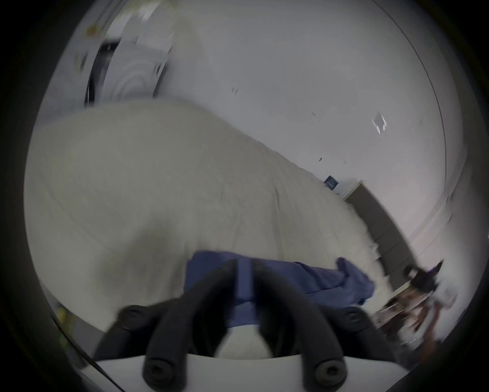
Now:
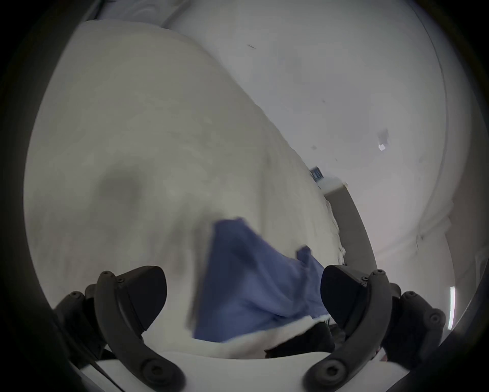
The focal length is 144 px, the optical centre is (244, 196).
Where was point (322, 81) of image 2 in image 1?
[304, 96]
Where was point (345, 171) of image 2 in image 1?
[356, 169]
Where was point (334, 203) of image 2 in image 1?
[357, 203]
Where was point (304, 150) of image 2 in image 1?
[312, 165]
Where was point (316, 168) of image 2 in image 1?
[329, 177]
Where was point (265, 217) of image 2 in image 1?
[282, 240]
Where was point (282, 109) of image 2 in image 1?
[278, 135]
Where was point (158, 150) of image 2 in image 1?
[192, 215]
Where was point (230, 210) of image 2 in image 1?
[251, 242]
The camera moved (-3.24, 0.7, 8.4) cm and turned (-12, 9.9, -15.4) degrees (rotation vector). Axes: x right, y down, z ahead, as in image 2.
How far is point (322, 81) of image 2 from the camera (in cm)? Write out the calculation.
Match in image 1: (304, 96)
Lens distortion: too large to triangulate
Depth by eye: about 76.1 cm
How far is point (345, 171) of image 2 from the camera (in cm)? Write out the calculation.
Match in image 1: (356, 169)
Lens distortion: too large to triangulate
Depth by eye: about 135.3 cm
